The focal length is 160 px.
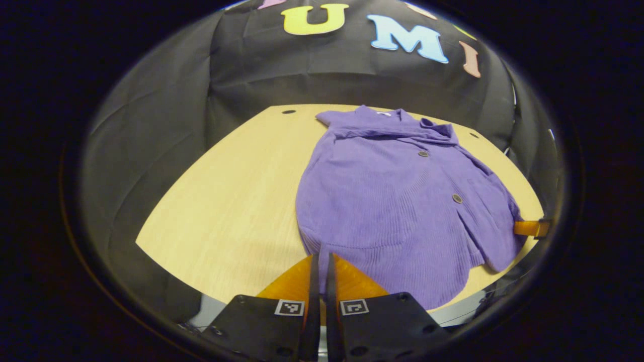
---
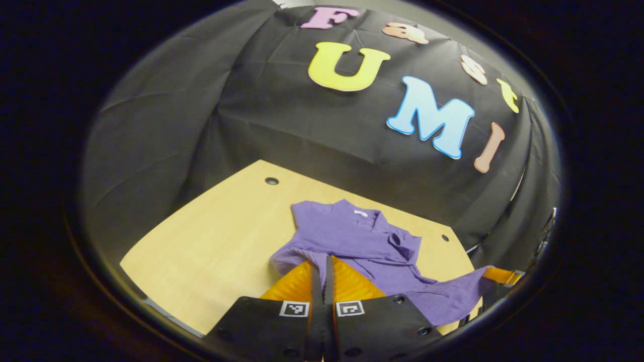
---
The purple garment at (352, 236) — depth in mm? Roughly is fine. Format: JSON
{"result_mm": 455}
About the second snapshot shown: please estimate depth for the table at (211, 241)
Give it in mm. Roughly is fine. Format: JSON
{"result_mm": 306}
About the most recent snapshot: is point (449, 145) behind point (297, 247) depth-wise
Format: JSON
{"result": true}
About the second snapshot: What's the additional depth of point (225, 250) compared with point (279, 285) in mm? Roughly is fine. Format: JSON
{"result_mm": 210}
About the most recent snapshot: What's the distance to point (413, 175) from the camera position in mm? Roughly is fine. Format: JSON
{"result_mm": 664}
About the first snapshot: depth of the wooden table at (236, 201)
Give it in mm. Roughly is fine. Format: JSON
{"result_mm": 229}
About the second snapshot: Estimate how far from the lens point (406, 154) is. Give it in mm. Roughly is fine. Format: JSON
{"result_mm": 629}
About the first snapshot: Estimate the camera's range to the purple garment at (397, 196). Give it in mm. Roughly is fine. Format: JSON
{"result_mm": 221}
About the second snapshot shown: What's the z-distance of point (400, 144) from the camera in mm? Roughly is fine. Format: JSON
{"result_mm": 620}
